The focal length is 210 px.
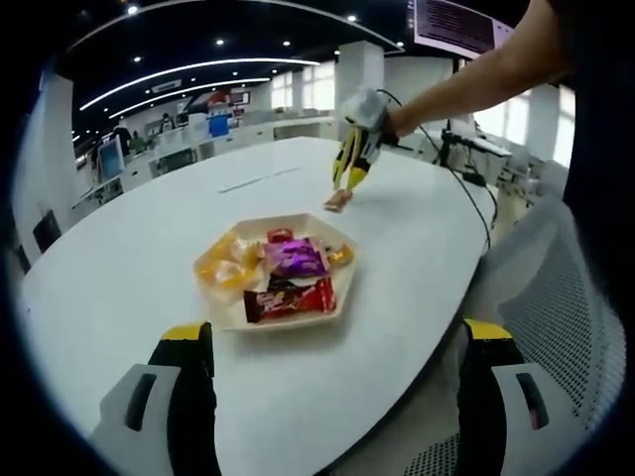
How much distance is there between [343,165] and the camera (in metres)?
0.42

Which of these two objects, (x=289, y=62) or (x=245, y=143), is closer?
(x=245, y=143)

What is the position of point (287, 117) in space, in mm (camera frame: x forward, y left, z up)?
(3991, 958, 2574)

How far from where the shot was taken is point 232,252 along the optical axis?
0.883ft

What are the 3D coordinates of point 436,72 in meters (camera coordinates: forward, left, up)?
(3.133, -2.307, 3.584)

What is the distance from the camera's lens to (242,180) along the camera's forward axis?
0.58 meters

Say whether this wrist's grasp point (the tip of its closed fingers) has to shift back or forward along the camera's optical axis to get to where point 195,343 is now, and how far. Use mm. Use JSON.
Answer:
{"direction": "back", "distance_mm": 52}

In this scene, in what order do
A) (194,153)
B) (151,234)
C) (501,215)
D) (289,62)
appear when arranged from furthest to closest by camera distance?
1. (289,62)
2. (194,153)
3. (501,215)
4. (151,234)

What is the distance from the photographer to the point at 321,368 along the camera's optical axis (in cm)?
16.8

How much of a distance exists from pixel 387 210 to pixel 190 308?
0.39m

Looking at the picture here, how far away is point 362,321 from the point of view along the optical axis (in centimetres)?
21.2

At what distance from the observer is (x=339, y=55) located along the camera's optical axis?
3.43 metres

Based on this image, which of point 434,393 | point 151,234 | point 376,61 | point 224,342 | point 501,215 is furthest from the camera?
point 376,61

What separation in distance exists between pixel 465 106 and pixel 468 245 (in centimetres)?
27.2

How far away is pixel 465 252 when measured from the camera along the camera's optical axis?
30.8 centimetres

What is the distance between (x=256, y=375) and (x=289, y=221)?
0.23m

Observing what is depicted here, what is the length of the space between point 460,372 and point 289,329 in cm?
17.4

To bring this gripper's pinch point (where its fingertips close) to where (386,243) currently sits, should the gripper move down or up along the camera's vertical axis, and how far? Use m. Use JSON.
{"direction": "up", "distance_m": 0.038}

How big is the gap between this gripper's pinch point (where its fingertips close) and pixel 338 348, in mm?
87

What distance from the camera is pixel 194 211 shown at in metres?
0.43

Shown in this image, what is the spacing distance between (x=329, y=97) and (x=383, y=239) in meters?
5.68

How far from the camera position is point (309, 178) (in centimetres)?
57.9

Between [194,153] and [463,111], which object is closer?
[463,111]

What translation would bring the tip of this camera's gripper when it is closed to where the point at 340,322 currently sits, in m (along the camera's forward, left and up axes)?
(0.087, -0.013, -0.043)

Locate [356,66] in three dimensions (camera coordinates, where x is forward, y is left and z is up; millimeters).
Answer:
(3343, -536, 3554)

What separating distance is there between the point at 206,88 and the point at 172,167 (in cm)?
420.9

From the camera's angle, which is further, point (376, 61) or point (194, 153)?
point (376, 61)
